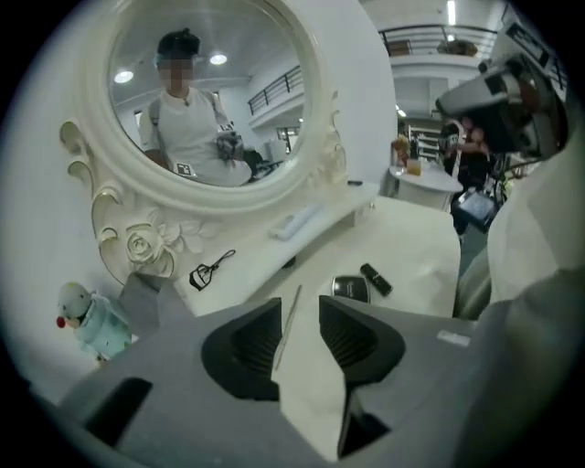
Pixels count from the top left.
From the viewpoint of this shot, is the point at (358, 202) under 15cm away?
no

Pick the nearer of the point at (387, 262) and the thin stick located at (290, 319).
thin stick located at (290, 319)

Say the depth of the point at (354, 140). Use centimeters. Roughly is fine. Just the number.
46

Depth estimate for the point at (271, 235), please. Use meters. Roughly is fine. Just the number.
0.27

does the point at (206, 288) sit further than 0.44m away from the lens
no

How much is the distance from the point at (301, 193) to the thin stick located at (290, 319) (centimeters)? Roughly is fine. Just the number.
29

